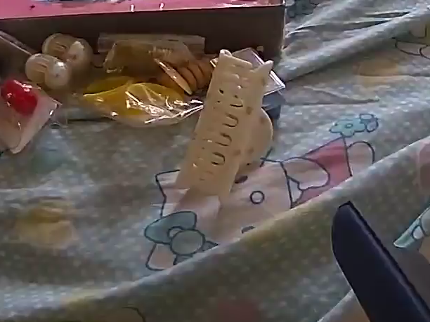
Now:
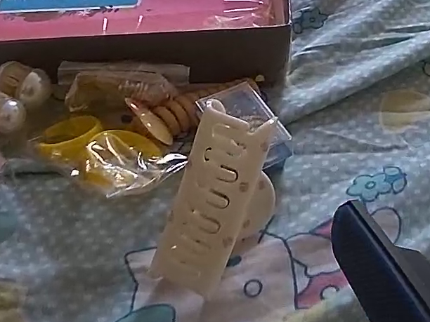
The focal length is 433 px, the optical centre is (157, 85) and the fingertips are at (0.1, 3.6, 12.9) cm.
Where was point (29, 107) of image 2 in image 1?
[73, 70]
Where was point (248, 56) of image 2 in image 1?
[251, 30]
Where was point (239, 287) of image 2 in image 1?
[246, 196]
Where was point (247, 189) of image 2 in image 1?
[251, 113]
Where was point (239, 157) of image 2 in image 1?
[243, 90]
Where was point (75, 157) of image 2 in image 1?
[115, 101]
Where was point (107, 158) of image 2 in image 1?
[142, 99]
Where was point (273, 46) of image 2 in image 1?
[271, 23]
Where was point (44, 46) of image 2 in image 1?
[84, 21]
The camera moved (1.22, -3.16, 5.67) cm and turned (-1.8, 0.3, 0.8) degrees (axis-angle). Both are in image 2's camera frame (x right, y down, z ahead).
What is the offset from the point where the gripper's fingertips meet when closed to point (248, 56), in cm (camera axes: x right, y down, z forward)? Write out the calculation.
In image 1: (251, 30)
Lens distortion: small
With the camera's turn undone = (251, 30) rotated by (1.8, -0.3, -0.8) degrees = (248, 15)
Shift in y = 15 - 56 = -41 px
Pixels from centre = 15 - 85 = -70 px
Depth = (focal length × move down - pixels from centre × move ahead) / shift = (433 × (-3.16) - (-70) × 5.67) / (-41) = (-1368.28 - (-396.9)) / (-41) = -971.38 / (-41) = 23.7 cm
Right of the camera = (x - centre x) × depth / focal length = (248 - 157) × 23.7 / 433 = 5.0 cm
Down from the camera = (y - centre y) × depth / focal length = (56 - 85) × 23.7 / 433 = -1.6 cm
From the fingertips = (right, down, depth) - fingertips = (5.0, -1.6, 23.7) - (0.1, 3.6, 12.9) = (4.9, -5.2, 10.8) cm
Would the fingertips close on that exact spot? no
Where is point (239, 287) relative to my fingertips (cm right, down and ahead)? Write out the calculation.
In image 1: (246, 196)
Lens distortion: too large to triangulate
Estimated depth ≈ 15.8 cm
Right of the camera ≈ 3.3 cm
Down from the camera ≈ 8.1 cm
From the fingertips = (right, down, depth) - fingertips = (3.3, 8.1, 15.8) - (0.1, 3.6, 12.9) = (3.2, 4.5, 2.9) cm
Would the fingertips close on that exact spot? no
